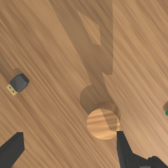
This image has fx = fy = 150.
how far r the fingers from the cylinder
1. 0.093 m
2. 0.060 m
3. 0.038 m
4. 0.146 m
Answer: 3
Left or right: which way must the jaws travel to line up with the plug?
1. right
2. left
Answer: 2
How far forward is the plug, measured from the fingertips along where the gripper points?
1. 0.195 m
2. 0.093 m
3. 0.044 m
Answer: 3
